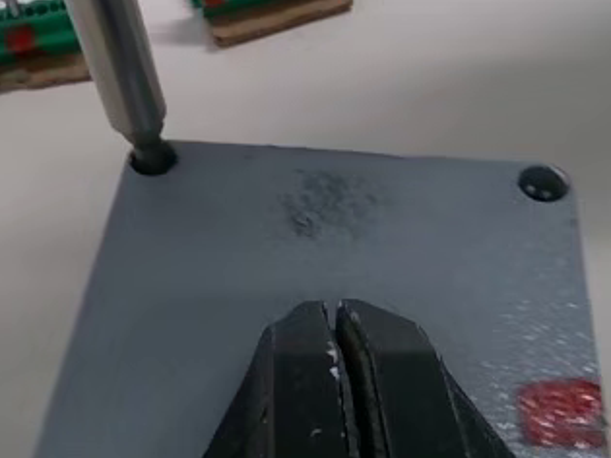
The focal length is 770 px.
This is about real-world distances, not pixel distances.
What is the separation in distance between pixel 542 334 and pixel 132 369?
0.057m

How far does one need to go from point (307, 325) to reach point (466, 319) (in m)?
0.031

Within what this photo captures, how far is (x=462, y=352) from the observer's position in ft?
0.347

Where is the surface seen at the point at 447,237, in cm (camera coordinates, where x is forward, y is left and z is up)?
(11.7, -2.1, -0.1)

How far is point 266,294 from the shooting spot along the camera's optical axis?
10.9cm

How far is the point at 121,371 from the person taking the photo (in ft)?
0.333

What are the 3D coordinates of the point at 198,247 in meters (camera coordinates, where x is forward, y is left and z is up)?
(0.113, 0.016, -0.003)

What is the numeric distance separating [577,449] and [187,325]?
5.4 cm

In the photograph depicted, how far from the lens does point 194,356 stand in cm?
10.3

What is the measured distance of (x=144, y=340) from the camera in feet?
0.342

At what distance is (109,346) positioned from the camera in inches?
4.09

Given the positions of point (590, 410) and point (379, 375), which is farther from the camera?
point (590, 410)

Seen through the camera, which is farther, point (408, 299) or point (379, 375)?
point (408, 299)

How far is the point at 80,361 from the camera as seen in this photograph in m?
0.103

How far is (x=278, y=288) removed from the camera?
11.0cm

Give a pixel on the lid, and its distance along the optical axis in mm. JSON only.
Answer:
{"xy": [241, 268], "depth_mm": 111}

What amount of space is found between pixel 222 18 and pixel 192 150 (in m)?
0.120
